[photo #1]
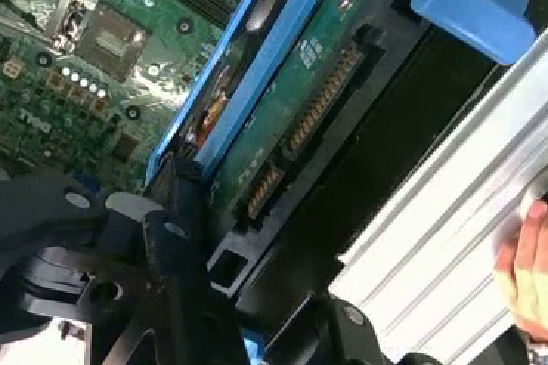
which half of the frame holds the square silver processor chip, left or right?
left
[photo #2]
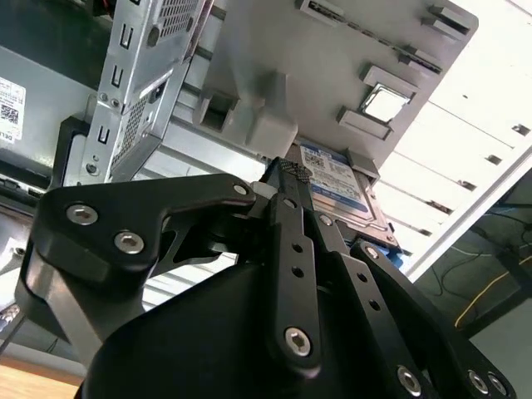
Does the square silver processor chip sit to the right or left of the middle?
right
